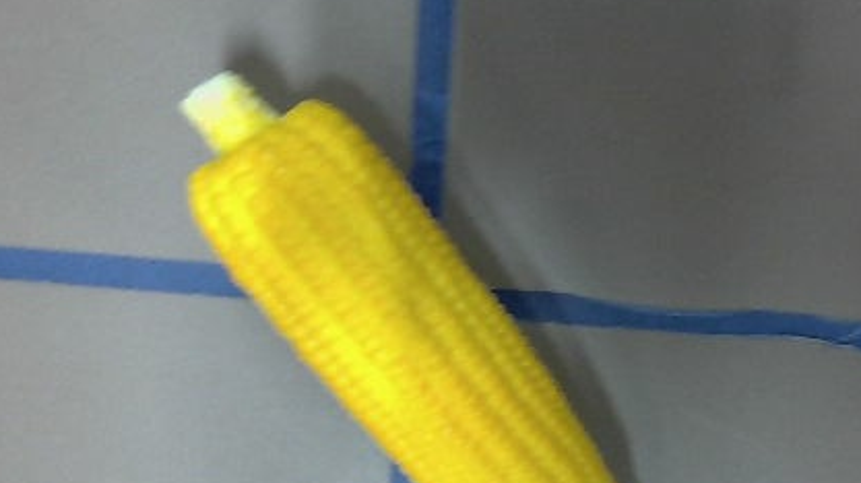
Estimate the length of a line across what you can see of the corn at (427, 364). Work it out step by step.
Physical size ≈ 5.0 cm
Edges: (360, 421), (501, 303)
Apparent size = √((501 − 360)² + (421 − 303)²) = 184 px
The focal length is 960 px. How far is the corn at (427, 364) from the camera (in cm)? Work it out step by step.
Depth = focal length × physical size ÷ apparent size = 960 × 5.0 ÷ 184 = 26.1 cm
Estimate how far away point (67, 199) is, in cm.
27.6
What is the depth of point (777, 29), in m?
0.279
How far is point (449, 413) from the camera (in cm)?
25.7
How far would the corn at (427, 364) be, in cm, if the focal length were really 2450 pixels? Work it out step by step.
Depth = focal length × physical size ÷ apparent size = 2450 × 5.0 ÷ 184 = 66.6 cm
